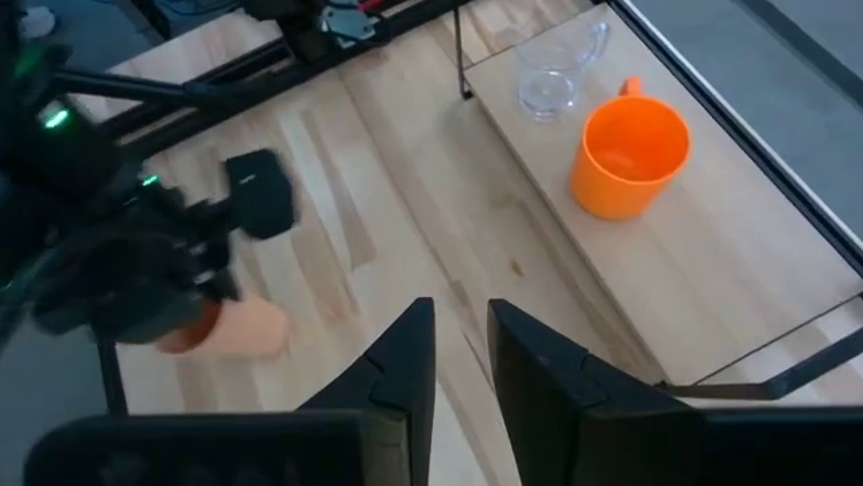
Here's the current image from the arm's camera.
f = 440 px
In this image, how far are the gripper's fingertips from the handle @ column 630, row 89 in cm? Answer: around 36.6 cm
Which ways, and how much each, should the gripper shift so its fingertips land on the terracotta tumbler @ column 240, row 328 in cm? Answer: left 18.1 cm, then down 15.7 cm, then forward 24.6 cm
Measure the gap from the fingertips to the bright orange mug @ column 634, row 147. Use cm. Answer: around 36.9 cm
